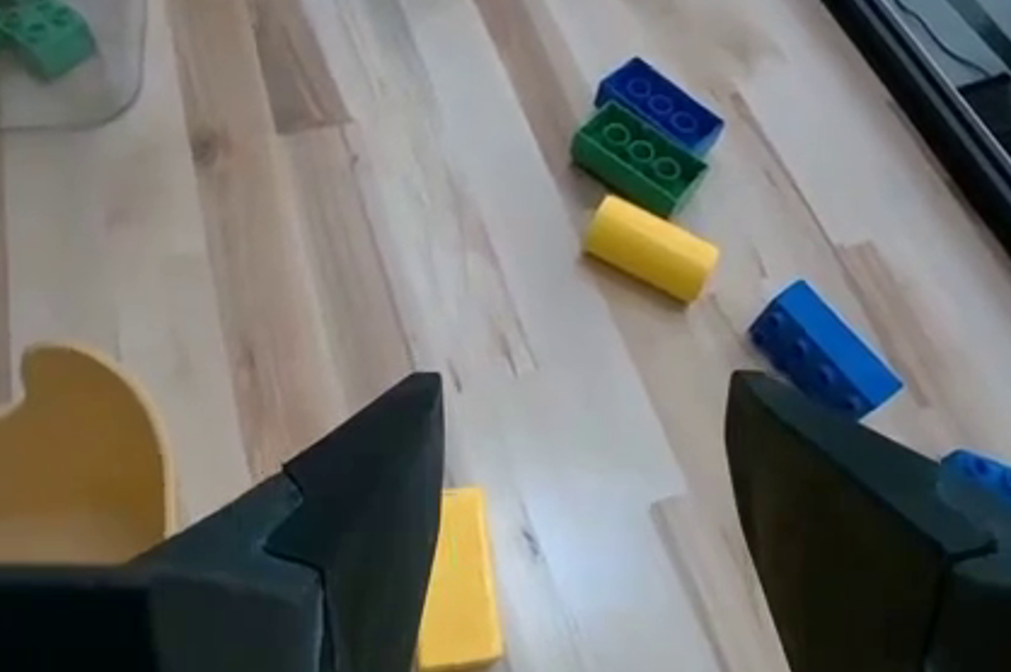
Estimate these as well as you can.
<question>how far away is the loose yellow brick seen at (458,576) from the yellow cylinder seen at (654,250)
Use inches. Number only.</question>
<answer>6.8</answer>
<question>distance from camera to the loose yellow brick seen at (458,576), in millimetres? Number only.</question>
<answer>280</answer>
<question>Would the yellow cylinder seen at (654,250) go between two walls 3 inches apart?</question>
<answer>Yes</answer>
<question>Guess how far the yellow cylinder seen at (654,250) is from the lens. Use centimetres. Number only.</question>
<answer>37.0</answer>
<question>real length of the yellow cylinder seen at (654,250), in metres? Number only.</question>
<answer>0.064</answer>
